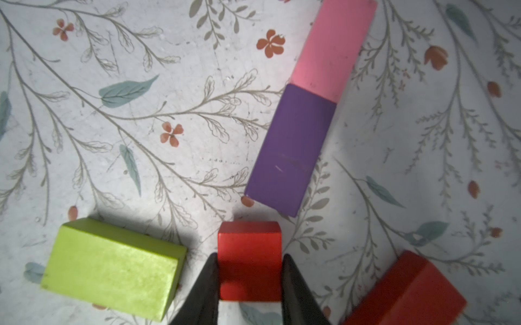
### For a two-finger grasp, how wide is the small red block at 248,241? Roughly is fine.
Roughly 3 centimetres.

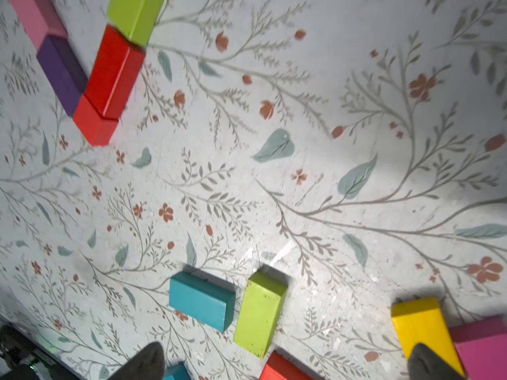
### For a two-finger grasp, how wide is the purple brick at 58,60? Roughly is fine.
Roughly 3 centimetres.

